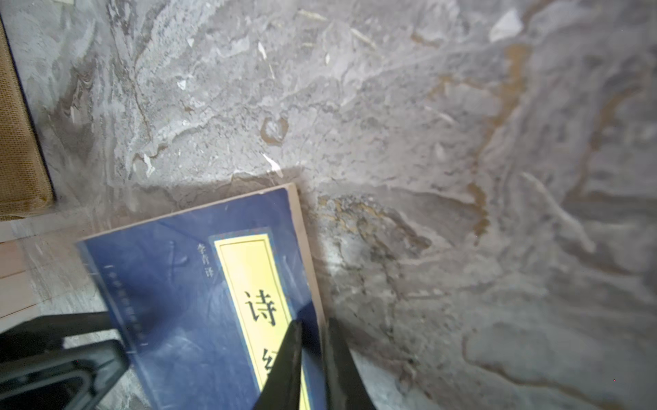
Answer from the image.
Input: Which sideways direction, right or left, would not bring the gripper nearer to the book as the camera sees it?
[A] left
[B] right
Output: B
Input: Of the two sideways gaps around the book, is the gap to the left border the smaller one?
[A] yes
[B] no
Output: A
